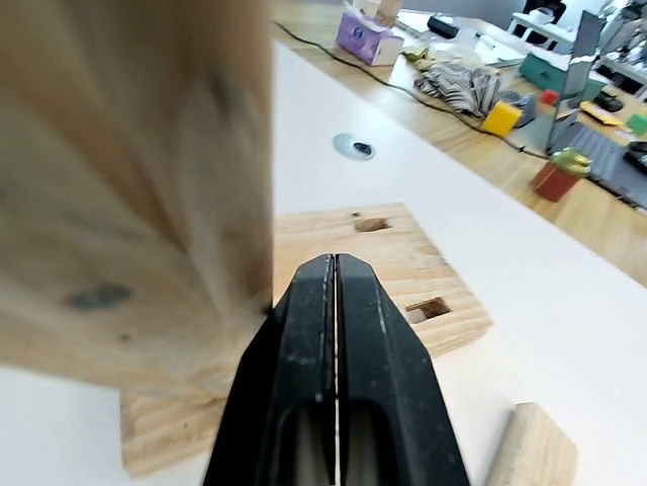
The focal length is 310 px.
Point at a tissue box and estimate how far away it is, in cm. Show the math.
Position in the image: (369, 41)
Edges: (340, 26), (396, 56)
Apparent span = sqrt((396 - 340)^2 + (56 - 26)^2) = 64 px
True span: about 14.5 cm
Distance = focal length * true span / apparent span = 310 * 14.5 / 64 = 70.2 cm
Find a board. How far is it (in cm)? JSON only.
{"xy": [163, 430], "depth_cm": 13.6}
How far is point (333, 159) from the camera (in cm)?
38.8
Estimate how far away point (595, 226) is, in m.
0.477
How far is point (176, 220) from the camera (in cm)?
6.3
